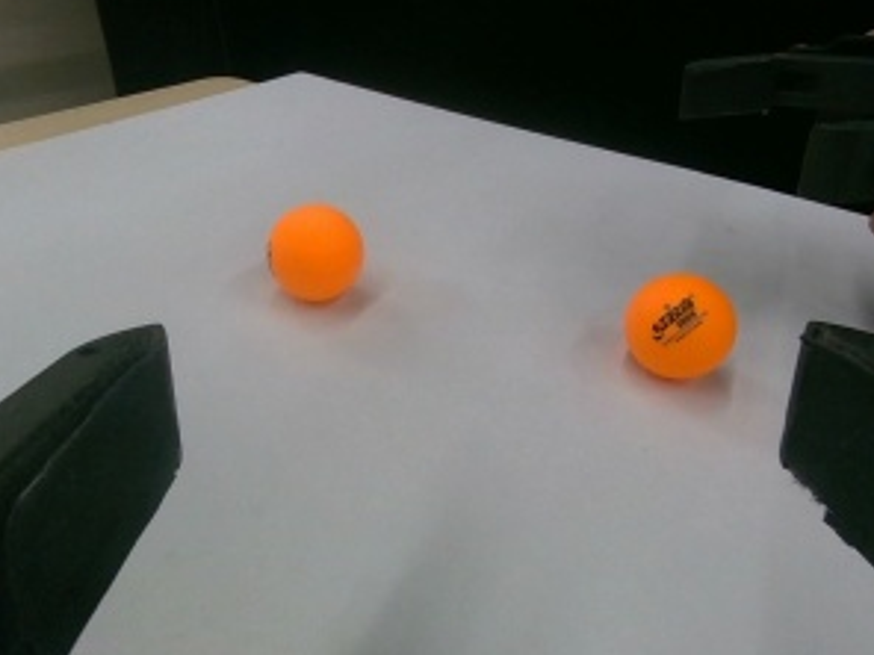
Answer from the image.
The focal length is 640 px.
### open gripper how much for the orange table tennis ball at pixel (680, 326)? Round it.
0.04 m

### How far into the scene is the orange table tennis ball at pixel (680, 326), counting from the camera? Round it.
0.23 m

